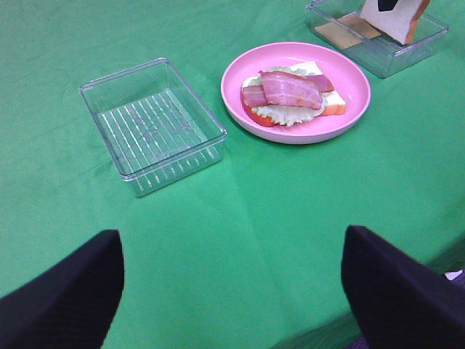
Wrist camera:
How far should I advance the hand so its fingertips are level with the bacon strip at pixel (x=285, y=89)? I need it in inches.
14
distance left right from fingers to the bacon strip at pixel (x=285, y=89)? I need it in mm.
76 to the right
